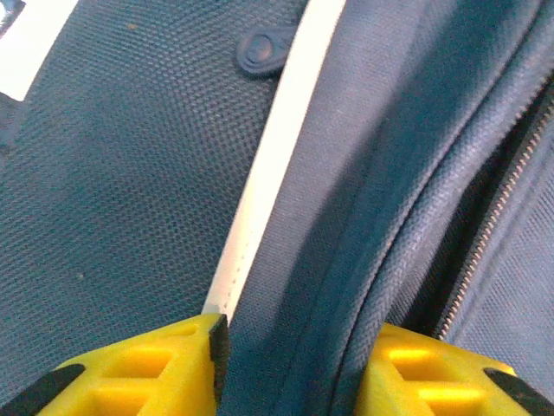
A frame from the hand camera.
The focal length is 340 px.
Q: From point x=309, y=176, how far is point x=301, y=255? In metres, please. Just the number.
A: 0.023
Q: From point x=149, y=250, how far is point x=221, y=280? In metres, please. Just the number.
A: 0.026
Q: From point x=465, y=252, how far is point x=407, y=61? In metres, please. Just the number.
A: 0.051
